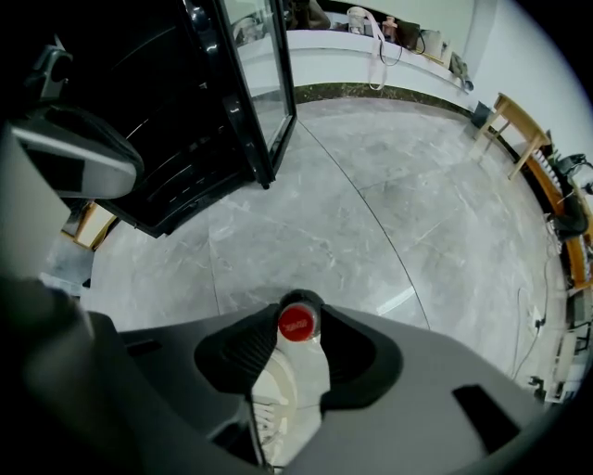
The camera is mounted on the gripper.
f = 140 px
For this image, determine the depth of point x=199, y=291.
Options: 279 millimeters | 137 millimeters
279 millimeters
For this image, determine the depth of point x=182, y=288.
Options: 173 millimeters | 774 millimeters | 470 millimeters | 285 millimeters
285 millimeters
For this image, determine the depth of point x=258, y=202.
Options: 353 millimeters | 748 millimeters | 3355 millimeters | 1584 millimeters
353 millimeters
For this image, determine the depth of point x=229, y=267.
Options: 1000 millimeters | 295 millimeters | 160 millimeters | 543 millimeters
295 millimeters
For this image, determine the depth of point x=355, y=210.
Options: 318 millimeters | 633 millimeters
318 millimeters
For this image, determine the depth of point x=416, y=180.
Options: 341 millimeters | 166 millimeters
341 millimeters
